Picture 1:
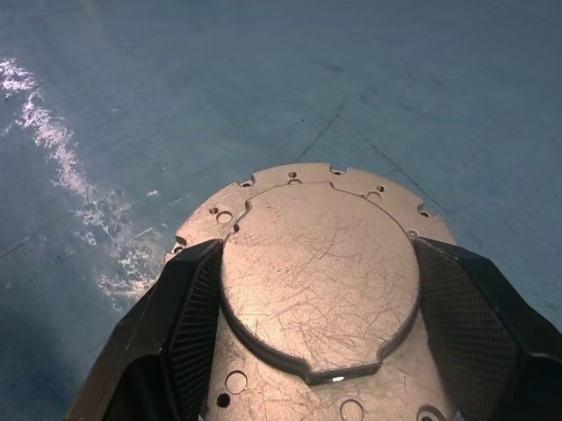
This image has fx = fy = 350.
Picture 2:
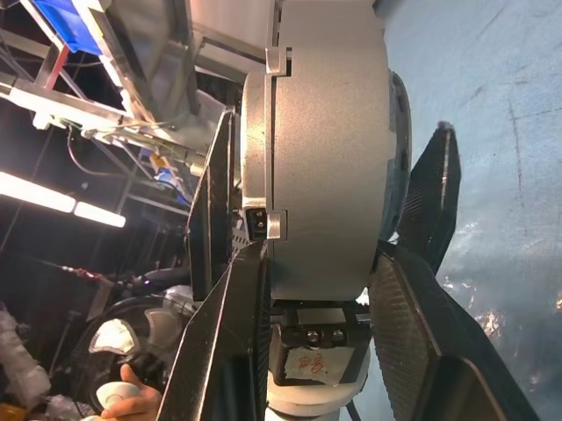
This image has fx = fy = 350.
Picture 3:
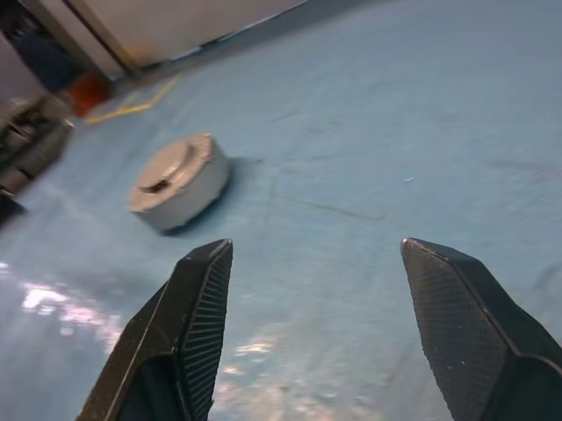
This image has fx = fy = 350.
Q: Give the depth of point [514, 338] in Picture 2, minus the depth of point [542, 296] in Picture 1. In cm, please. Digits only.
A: 3.1
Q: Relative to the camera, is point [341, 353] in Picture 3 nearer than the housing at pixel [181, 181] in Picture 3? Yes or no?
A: yes
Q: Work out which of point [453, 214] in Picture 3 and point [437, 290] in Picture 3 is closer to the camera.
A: point [437, 290] in Picture 3
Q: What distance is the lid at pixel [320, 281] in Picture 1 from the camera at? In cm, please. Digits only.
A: 9.1
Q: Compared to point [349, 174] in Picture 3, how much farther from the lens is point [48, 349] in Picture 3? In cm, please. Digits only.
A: 5.7
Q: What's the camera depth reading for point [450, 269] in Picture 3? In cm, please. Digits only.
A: 7.6
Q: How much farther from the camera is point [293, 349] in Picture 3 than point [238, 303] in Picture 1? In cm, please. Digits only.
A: 8.6
